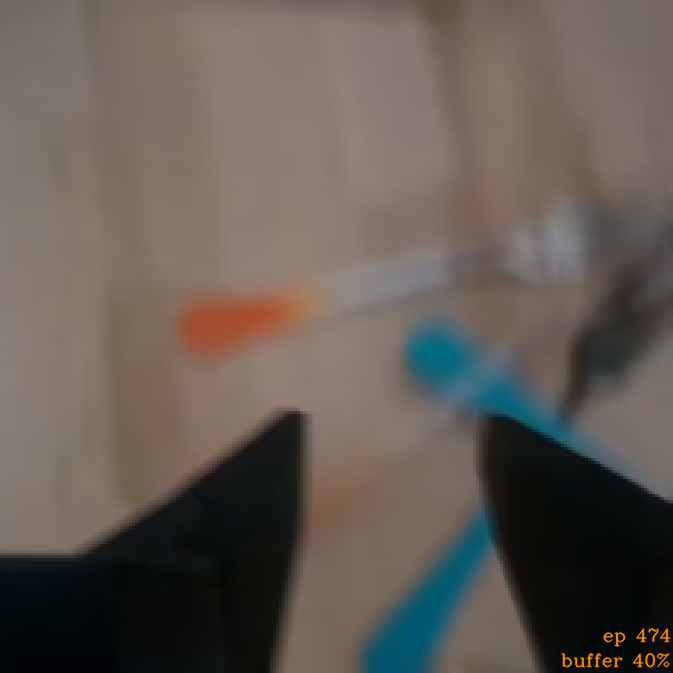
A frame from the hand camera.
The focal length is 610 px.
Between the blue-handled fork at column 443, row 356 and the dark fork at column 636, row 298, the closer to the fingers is the blue-handled fork.
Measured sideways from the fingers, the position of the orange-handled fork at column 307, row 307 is 25 millimeters left.
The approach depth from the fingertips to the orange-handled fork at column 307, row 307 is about 105 millimeters.
